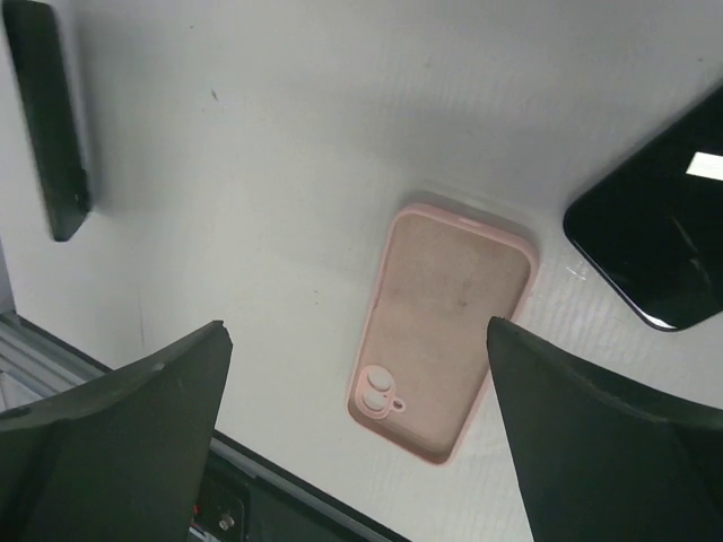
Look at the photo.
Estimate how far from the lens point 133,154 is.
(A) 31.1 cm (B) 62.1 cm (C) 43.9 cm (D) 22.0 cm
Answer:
A
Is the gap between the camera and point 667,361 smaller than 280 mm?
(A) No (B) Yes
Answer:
B
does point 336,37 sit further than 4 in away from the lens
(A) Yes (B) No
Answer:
A
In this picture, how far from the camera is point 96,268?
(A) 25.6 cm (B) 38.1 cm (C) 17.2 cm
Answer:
B
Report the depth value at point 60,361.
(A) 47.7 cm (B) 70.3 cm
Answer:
A
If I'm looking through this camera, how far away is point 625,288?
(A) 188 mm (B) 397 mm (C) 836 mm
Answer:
A
